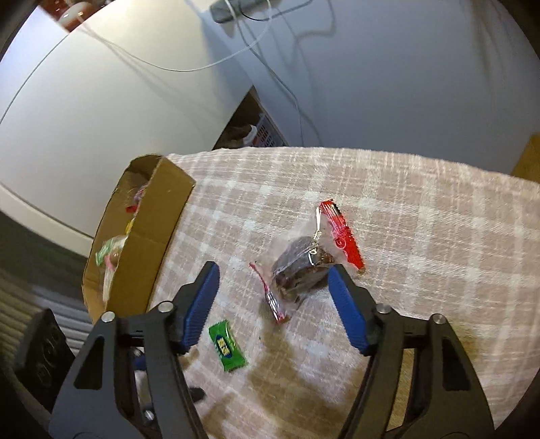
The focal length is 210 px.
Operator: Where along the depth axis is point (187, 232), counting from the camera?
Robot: 24.0 centimetres
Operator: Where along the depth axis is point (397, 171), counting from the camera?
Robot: 14.8 centimetres
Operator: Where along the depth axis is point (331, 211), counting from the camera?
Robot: 14.4 centimetres
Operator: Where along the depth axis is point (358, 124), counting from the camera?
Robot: 60.2 centimetres
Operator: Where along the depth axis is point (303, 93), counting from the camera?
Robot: 58.1 centimetres
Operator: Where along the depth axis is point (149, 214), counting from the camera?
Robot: 21.8 centimetres
